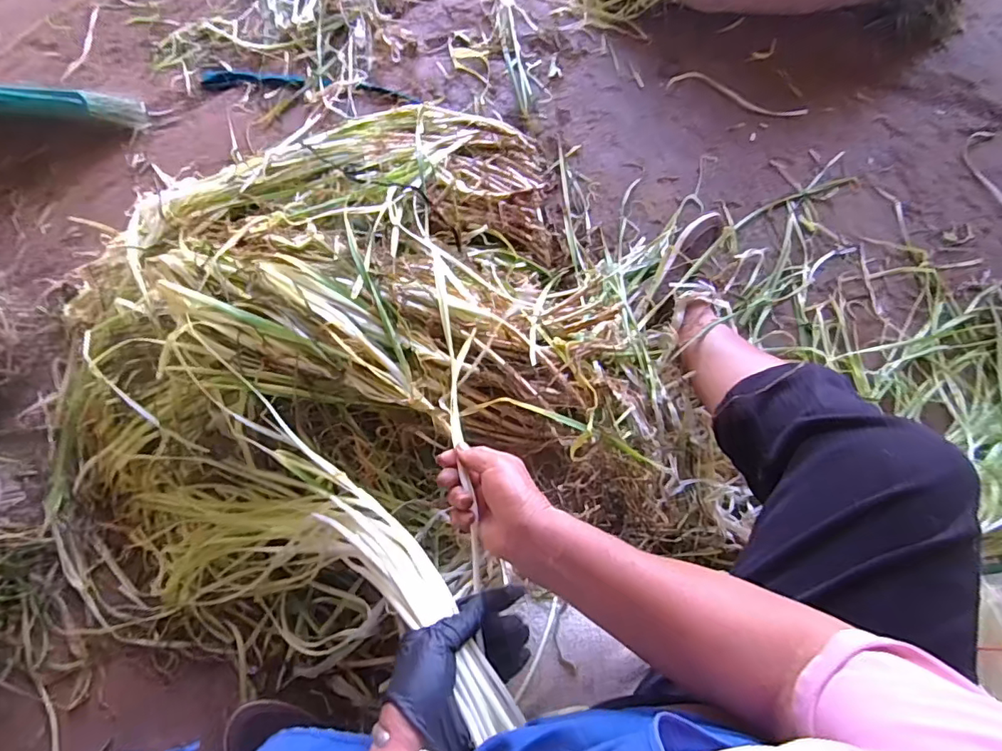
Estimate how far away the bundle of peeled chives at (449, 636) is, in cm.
48.4
